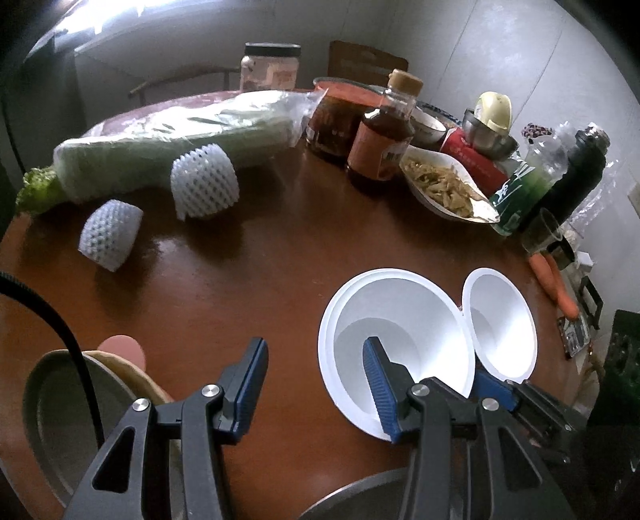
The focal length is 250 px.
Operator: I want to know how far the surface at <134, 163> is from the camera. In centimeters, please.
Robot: I'd say 17 cm.
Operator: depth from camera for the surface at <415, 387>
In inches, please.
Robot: 3 in, roughly.
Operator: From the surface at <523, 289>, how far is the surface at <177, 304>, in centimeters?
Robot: The distance is about 43 cm.
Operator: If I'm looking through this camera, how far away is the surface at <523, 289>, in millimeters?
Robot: Looks like 272 mm.
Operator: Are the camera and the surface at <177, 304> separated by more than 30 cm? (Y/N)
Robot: N
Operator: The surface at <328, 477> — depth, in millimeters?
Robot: Close to 131 mm.
